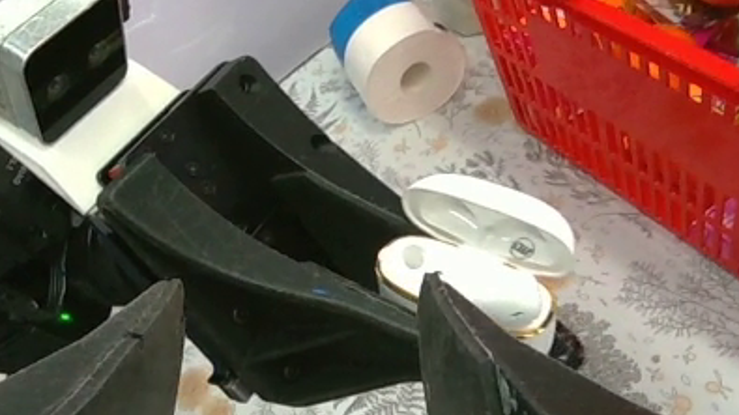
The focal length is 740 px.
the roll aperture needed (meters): 0.097
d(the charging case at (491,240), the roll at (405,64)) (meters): 0.529
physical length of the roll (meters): 0.144
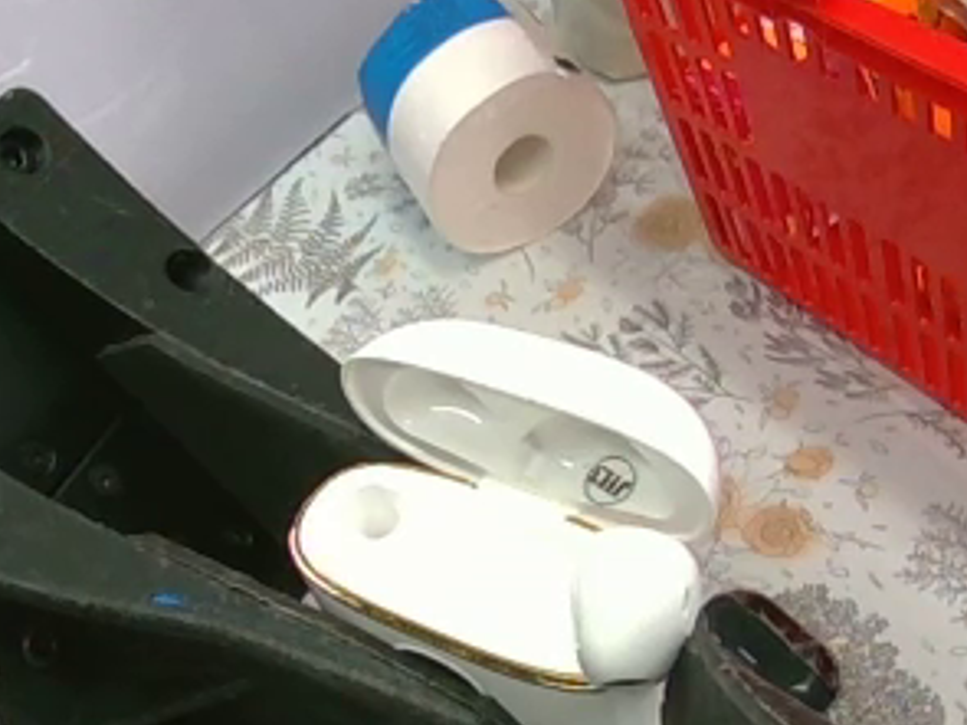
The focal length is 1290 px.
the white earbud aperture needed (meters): 0.014
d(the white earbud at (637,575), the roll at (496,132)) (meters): 0.551
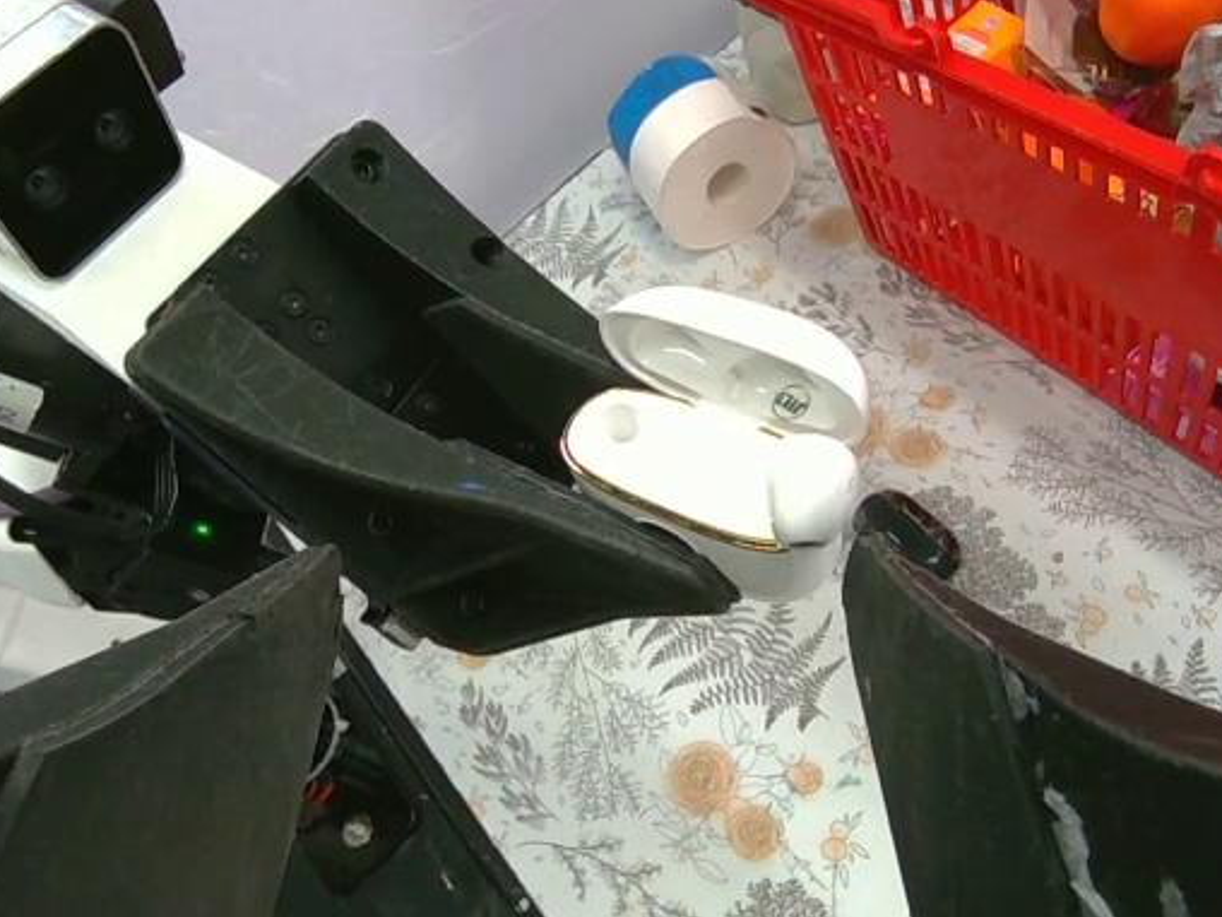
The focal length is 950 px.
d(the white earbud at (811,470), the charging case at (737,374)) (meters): 0.023
